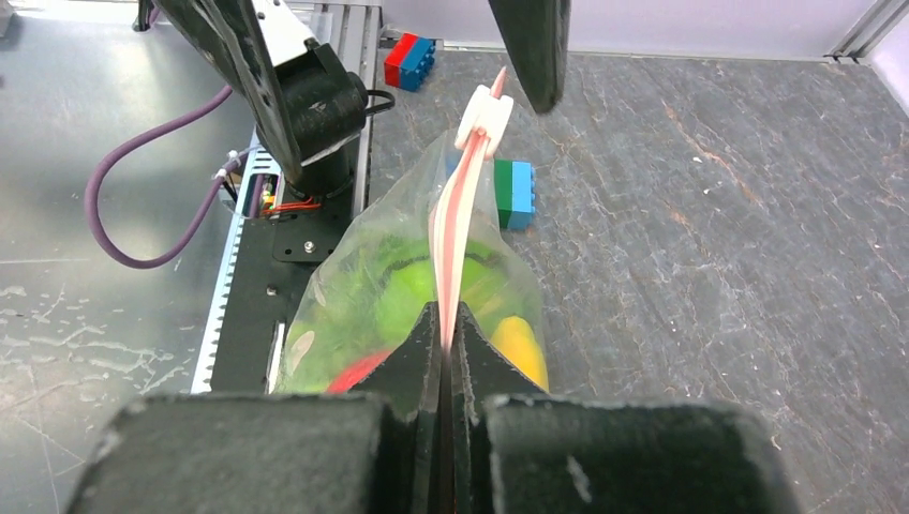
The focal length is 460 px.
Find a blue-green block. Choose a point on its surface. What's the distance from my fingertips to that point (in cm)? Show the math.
Where the fingertips would meet: pixel (447, 310), depth ≈ 15.0 cm
Blue-green block: pixel (519, 192), depth ≈ 46.0 cm
Ahead = object depth − fingertip depth = 46.0 − 15.0 = 31.0 cm
Right of the fingertips ≈ 6.8 cm
Down from the fingertips ≈ -8.3 cm
Straight-line distance = √(ahead² + right² + down²) = √(31.0² + 6.8² + (-8.3)²) = 32.8 cm
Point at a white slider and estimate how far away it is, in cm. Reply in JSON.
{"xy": [483, 112], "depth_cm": 11.0}
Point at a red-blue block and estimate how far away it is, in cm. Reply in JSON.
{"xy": [411, 62], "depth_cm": 54.5}
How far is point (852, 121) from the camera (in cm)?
59.6
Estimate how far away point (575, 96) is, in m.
0.581
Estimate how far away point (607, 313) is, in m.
0.436
